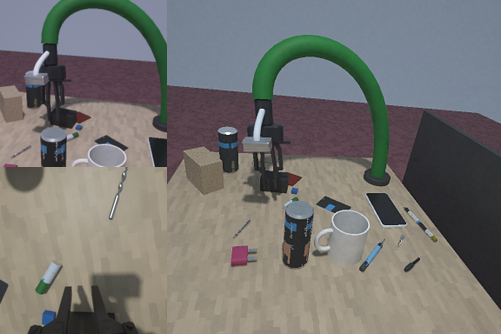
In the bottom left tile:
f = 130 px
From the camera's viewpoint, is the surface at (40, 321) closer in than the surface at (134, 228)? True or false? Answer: False.
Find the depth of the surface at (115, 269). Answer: That's 18.1 centimetres.
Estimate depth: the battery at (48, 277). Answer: 17.9 centimetres or so.
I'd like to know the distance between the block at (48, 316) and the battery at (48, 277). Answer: The distance is about 6.1 centimetres.
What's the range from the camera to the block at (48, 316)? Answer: I'd estimate 19.1 centimetres.
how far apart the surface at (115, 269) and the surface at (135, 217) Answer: About 7.4 centimetres, straight-line.
